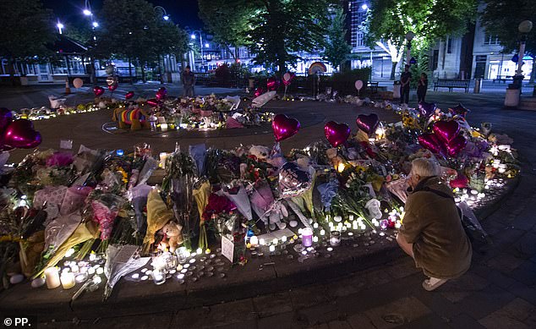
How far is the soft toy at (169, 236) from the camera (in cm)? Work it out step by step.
Endpoints: (172, 220), (172, 252)
True size ≈ 36.3 cm
Apparent size = 252 − 220 = 32 px
Focal length ≈ 340 px
Distance = focal length × true size / apparent size = 340 × 36.3 / 32 = 385.7 cm
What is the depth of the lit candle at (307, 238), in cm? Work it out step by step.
Endpoints: (307, 227), (307, 247)
True size ≈ 23.9 cm
Apparent size = 247 − 227 = 20 px
Distance = focal length × true size / apparent size = 340 × 23.9 / 20 = 406.3 cm
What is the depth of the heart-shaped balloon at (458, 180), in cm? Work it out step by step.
Endpoints: (449, 181), (468, 181)
True size ≈ 30.8 cm
Apparent size = 468 − 449 = 19 px
Distance = focal length × true size / apparent size = 340 × 30.8 / 19 = 551.2 cm
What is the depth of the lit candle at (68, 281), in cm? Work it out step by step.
Endpoints: (67, 271), (67, 289)
True size ≈ 17.5 cm
Apparent size = 289 − 271 = 18 px
Distance = focal length × true size / apparent size = 340 × 17.5 / 18 = 330.6 cm
